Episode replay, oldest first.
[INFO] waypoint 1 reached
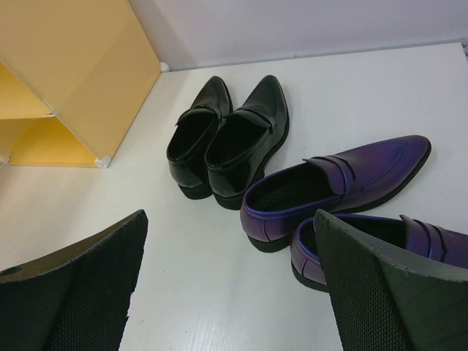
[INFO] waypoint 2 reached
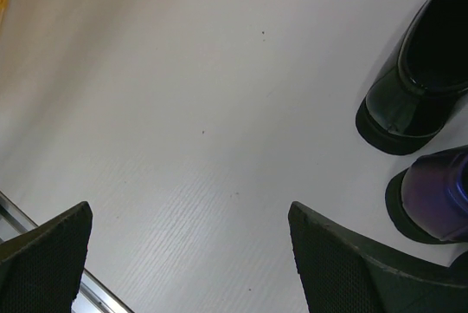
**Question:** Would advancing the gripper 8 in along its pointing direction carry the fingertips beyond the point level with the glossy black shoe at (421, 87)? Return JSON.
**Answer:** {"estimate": true}

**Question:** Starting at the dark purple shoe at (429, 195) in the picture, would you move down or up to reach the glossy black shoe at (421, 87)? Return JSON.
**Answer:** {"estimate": "up"}

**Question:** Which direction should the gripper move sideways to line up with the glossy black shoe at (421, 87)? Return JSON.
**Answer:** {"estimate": "right"}

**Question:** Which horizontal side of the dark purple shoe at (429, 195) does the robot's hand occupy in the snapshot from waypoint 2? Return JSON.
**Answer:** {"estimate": "left"}

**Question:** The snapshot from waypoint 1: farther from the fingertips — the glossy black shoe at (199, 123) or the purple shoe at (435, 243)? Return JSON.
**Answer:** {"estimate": "glossy black shoe"}

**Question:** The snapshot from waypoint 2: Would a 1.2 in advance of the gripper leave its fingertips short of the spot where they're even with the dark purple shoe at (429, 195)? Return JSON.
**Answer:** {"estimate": true}

